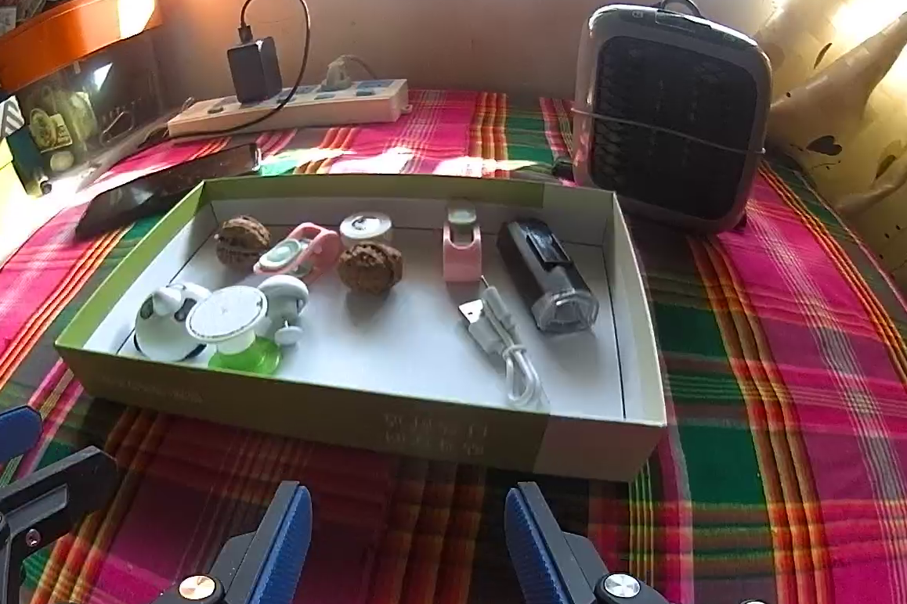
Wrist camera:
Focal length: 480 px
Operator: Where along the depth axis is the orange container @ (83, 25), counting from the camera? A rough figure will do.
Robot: 34 cm.
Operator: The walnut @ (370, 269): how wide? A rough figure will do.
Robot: 3 cm.
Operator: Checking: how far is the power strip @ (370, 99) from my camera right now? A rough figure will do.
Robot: 39 cm.
